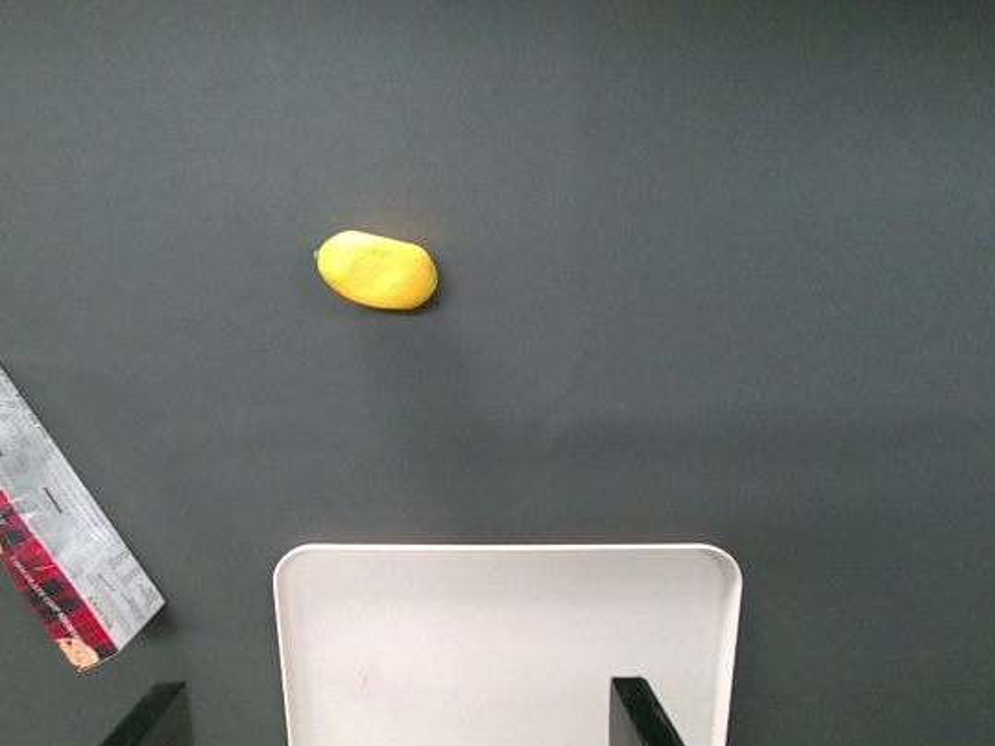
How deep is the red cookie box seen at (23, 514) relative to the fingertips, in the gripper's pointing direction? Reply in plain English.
The approach depth from the fingertips to the red cookie box seen at (23, 514) is about 33.9 centimeters.

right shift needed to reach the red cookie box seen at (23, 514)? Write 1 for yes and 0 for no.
0

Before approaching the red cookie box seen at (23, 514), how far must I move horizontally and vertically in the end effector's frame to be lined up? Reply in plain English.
To line the gripper up with the red cookie box seen at (23, 514) in its own frame, it should move 28.7 centimeters left and 4.7 centimeters down.

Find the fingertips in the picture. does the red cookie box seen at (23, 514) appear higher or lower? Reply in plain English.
The red cookie box seen at (23, 514) is higher in the picture.

